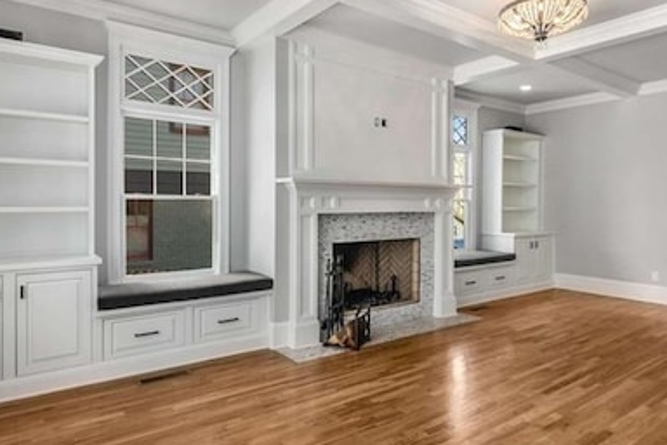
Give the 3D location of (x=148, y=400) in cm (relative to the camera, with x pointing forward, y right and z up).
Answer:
(308, -120, -115)

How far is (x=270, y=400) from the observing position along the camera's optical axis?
308cm

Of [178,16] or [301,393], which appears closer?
[301,393]

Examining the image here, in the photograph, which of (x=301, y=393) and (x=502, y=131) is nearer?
(x=301, y=393)

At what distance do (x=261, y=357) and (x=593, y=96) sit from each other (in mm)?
5650

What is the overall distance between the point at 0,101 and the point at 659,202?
704 centimetres

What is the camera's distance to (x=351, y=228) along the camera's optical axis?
460 centimetres

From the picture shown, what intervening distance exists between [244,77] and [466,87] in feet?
10.6

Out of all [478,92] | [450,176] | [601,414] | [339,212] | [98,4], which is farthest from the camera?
[478,92]

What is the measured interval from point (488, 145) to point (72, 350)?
5587mm

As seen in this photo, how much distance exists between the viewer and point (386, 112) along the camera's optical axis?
4674 millimetres

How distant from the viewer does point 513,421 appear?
2.76 metres

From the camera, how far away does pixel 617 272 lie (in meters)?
6.31

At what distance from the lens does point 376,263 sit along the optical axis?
5240mm

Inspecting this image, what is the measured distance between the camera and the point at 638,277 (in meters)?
6.12

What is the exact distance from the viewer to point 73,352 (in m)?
3.28

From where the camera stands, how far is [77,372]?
3.30 metres

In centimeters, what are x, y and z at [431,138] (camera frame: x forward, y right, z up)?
(505, 107, 92)

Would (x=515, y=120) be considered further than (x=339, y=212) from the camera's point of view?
Yes

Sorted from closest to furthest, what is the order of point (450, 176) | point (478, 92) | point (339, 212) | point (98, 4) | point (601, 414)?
point (601, 414)
point (98, 4)
point (339, 212)
point (450, 176)
point (478, 92)

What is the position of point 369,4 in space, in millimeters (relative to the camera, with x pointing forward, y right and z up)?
(3310, 257, 1560)

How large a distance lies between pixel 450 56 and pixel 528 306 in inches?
123

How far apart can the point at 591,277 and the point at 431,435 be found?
507 centimetres
